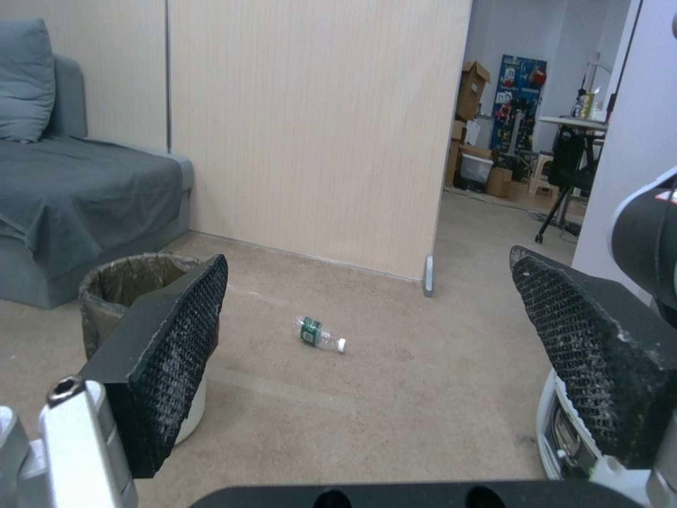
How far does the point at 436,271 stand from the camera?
71.84 inches

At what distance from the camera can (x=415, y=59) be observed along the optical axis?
57.68 inches

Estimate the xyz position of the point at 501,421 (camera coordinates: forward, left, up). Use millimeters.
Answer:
(954, -449, -350)

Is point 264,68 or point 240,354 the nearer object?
point 240,354

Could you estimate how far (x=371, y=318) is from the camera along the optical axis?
1.315 metres

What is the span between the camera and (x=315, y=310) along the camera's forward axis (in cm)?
131.2

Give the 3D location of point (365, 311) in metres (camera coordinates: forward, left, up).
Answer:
(1.360, -0.097, -0.169)

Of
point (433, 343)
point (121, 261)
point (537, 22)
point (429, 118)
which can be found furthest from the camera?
point (537, 22)

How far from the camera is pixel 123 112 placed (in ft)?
5.568

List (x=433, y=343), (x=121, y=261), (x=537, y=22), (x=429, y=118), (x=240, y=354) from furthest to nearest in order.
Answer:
1. (x=537, y=22)
2. (x=429, y=118)
3. (x=433, y=343)
4. (x=240, y=354)
5. (x=121, y=261)

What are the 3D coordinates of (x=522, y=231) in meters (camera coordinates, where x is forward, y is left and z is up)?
(2.917, -1.545, 0.146)

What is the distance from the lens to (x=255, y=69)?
1.571 meters

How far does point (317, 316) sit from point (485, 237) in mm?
1761

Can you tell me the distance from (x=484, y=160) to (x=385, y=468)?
12.588 feet

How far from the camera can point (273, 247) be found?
1.760 metres

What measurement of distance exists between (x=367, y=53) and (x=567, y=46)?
19.000 ft

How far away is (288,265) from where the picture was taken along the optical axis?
5.268 ft

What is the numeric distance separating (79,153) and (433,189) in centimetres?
150.5

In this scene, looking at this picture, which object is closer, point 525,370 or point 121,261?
point 121,261

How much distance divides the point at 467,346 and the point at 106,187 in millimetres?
1328

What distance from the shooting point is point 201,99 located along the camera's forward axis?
1639 millimetres

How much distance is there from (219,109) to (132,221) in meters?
0.595

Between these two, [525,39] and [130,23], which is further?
[525,39]
